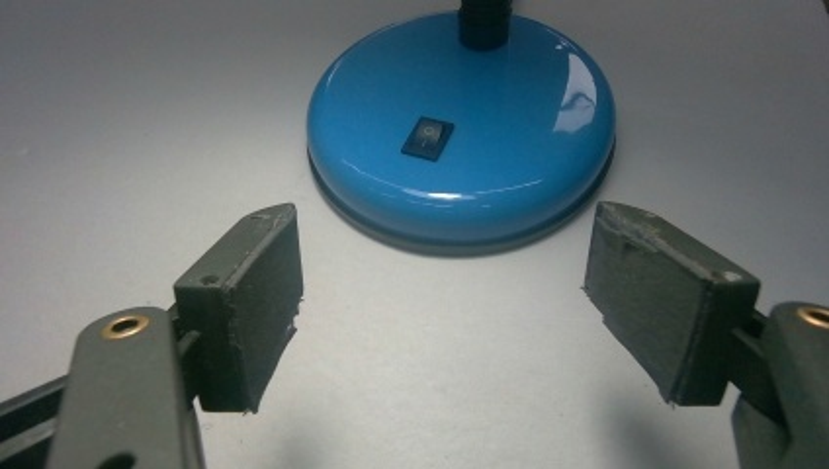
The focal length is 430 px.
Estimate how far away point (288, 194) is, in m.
0.195
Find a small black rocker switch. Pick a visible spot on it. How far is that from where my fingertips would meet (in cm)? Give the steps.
Where the fingertips would meet: at (447, 259), depth: about 11.2 cm
Small black rocker switch: at (427, 137), depth: about 17.0 cm
Forward = object depth - fingertip depth = 17.0 - 11.2 = 5.8 cm
Right of the fingertips: about -0.3 cm
Down from the fingertips: about -4.5 cm
Distance = sqrt(forward^2 + right^2 + down^2) = sqrt(5.8^2 + (-0.3)^2 + (-4.5)^2) = 7.3 cm
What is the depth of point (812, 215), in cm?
16.9
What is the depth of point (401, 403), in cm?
14.1
